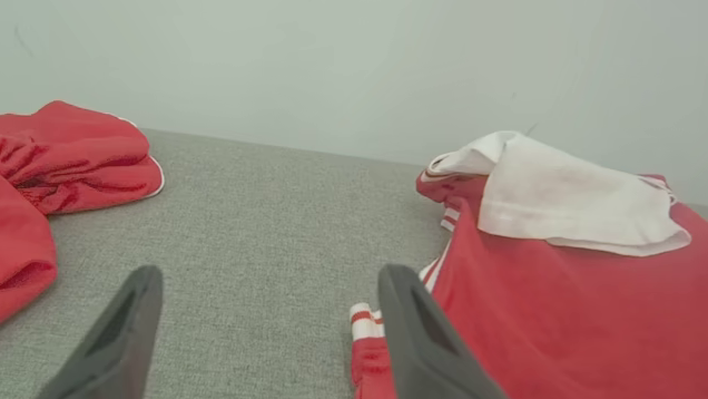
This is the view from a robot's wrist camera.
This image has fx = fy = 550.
[INFO] camera proximity pixel (171, 41) vs pixel (567, 190): pixel (567, 190)
[INFO] pixel (239, 250) z distance from camera (inches): 11.5
[INFO] more remote of pixel (218, 298) and pixel (424, 397): pixel (218, 298)
[INFO] pixel (86, 272) z distance from camera (inches): 9.9
[INFO] d(pixel (424, 397), pixel (100, 247)) (inches): 9.5
[INFO] distance from pixel (86, 272) to pixel (239, 250) (inches): 3.3
